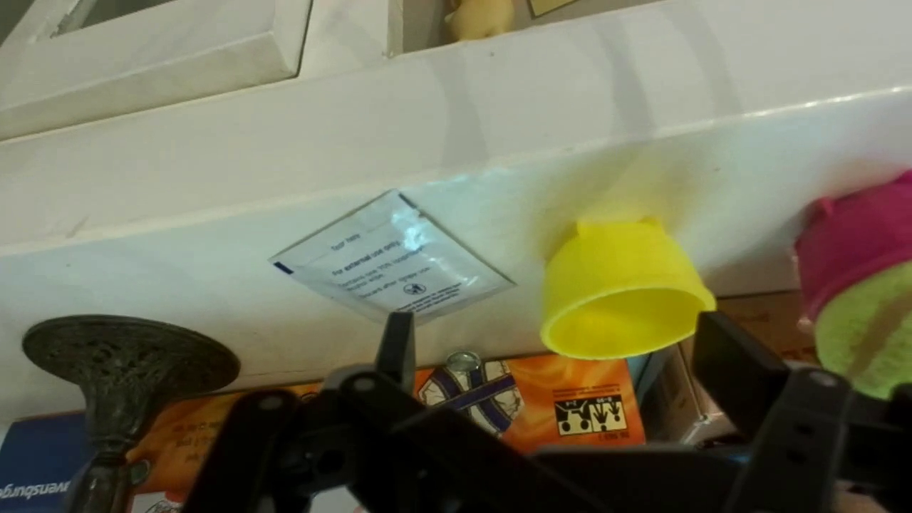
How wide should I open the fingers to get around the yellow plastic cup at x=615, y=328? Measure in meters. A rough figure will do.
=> 0.05 m
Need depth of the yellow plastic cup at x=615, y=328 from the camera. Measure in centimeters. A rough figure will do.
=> 20 cm
